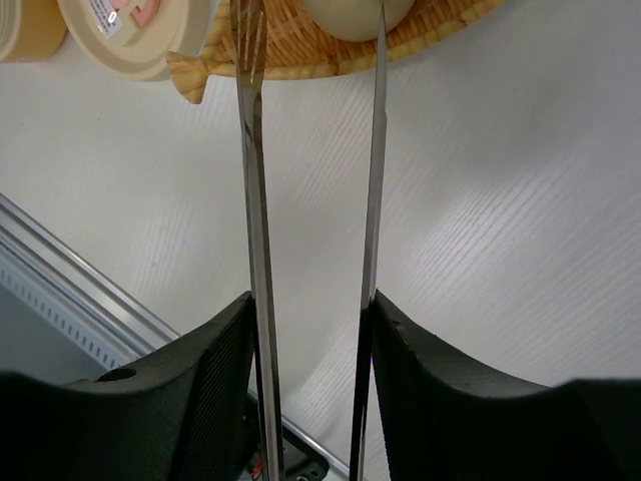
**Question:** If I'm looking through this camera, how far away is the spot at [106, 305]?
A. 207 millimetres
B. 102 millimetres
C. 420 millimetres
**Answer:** C

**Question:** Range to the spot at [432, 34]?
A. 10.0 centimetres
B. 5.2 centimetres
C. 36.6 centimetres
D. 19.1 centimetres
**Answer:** D

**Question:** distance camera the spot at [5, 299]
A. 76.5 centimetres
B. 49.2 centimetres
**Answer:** B

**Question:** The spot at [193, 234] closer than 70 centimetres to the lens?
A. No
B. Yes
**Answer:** B

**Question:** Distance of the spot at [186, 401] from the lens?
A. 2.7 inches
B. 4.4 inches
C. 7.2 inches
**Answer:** A

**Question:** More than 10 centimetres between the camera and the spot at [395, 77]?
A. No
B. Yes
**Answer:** B

